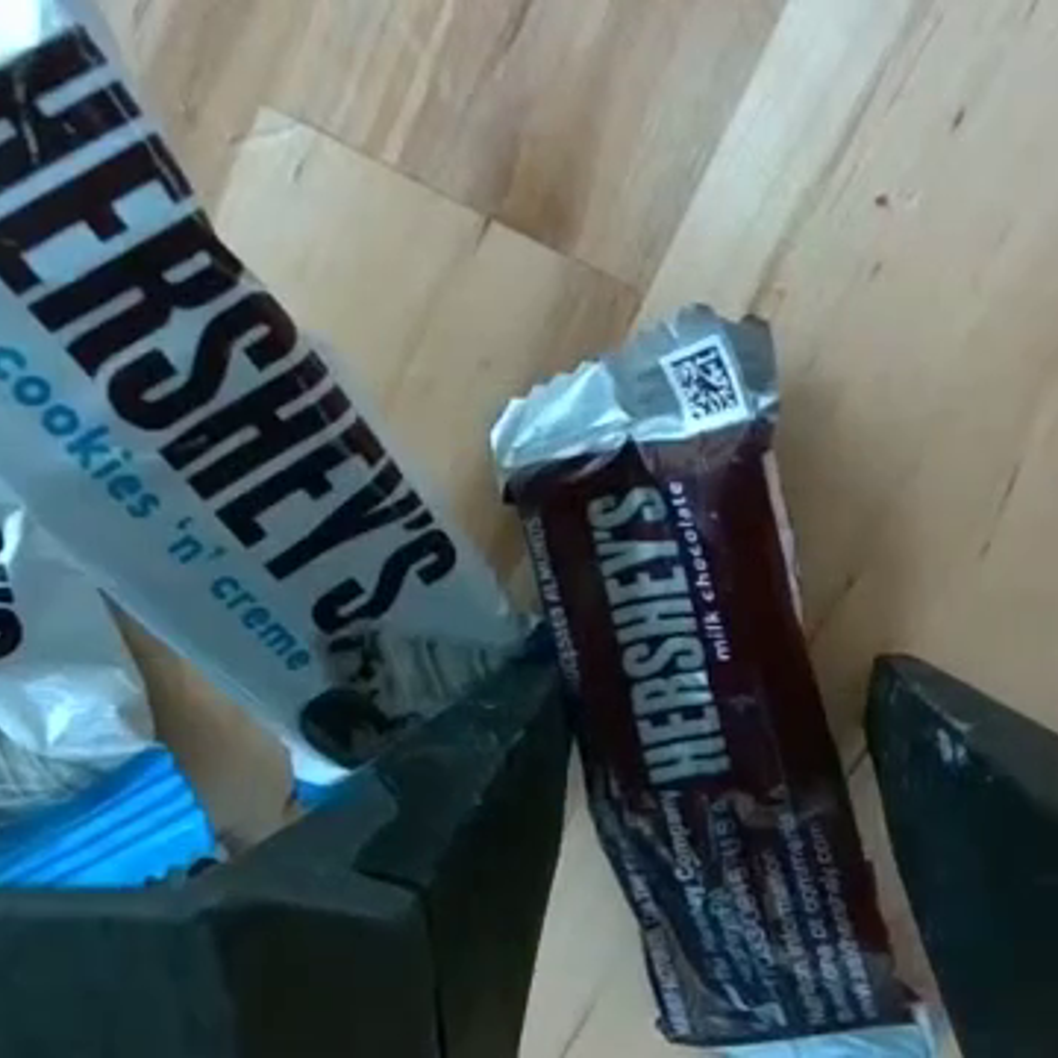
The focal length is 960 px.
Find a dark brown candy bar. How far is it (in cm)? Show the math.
Position in the image: (712, 750)
Edges: (570, 715), (808, 663)
Apparent size = sqrt((808 - 570)^2 + (715 - 663)^2) = 244 px
Physical size ≈ 2.2 cm
Depth = focal length * physical size / apparent size = 960 * 2.2 / 244 = 8.7 cm
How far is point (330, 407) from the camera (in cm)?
7.4
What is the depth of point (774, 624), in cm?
8.3
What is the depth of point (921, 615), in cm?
9.2
